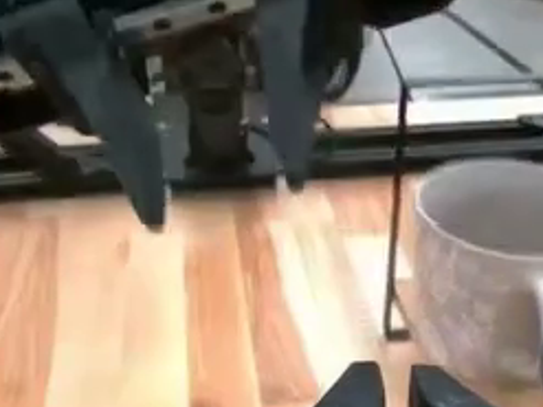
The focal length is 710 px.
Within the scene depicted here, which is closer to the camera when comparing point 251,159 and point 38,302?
point 38,302

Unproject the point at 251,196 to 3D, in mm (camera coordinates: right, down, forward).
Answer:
(-18, -5, 698)

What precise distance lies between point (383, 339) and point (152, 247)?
22.7 cm

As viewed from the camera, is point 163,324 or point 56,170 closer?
point 163,324

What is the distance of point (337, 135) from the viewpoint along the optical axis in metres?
0.774

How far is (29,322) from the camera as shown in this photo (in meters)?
0.539

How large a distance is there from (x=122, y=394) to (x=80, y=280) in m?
0.146

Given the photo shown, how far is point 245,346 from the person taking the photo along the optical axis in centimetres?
50.1

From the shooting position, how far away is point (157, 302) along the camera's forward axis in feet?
1.820

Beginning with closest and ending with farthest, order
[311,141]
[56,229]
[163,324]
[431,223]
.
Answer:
1. [311,141]
2. [431,223]
3. [163,324]
4. [56,229]

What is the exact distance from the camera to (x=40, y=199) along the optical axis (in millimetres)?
712

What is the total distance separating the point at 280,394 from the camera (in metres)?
0.456

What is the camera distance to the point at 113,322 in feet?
1.754

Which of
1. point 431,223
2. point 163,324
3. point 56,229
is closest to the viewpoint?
point 431,223

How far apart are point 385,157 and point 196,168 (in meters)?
0.192

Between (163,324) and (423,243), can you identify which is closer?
(423,243)

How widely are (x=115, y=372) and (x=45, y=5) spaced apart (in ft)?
0.994

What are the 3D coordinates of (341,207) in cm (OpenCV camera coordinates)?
(6.8, 0.5, 67.5)

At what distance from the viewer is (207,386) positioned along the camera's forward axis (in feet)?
1.535

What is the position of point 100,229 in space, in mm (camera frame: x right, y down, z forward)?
(-153, 25, 653)

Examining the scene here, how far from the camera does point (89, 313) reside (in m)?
0.544

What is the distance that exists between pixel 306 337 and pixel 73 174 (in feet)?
1.040

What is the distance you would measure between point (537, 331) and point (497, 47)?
389.8cm
